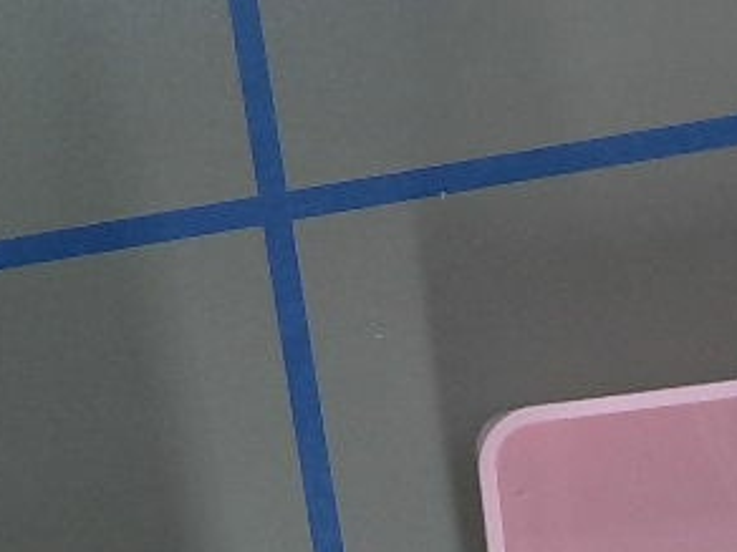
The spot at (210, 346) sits 15.6 in from the camera.
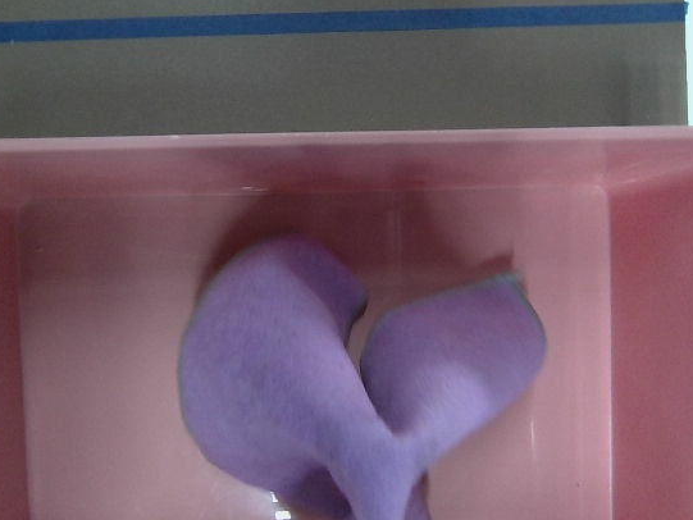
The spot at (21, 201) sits 11.3 in from the camera.
